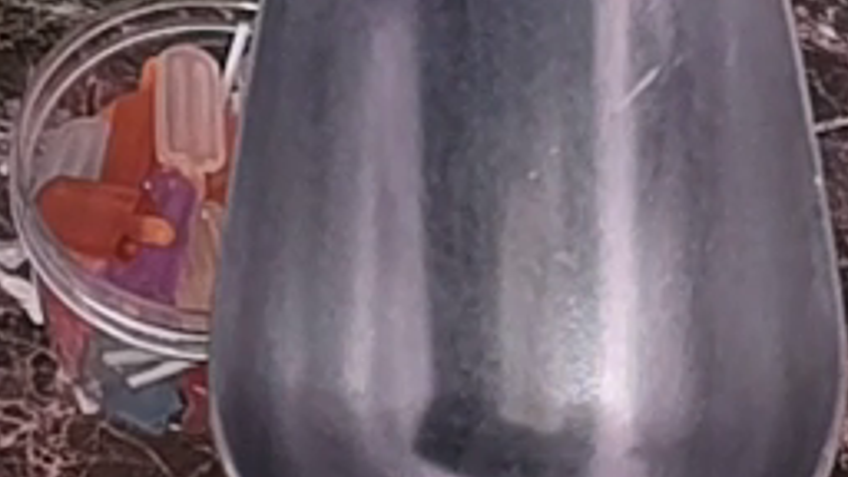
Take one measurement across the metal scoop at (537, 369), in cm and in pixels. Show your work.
Physical size: about 5.6 cm
Opposite edges: (213, 369), (843, 369)
Size in pixels = 843 - 213 = 630 px
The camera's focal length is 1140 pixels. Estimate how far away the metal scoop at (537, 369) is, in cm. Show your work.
Distance = focal length * physical size / size in pixels = 1140 * 5.6 / 630 = 10.1 cm
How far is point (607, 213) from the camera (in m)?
0.115
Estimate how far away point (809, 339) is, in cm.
10.1
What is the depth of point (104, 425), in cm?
24.1
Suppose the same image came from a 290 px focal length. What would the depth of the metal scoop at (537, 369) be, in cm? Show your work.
Distance = focal length * physical size / size in pixels = 290 * 5.6 / 630 = 2.6 cm
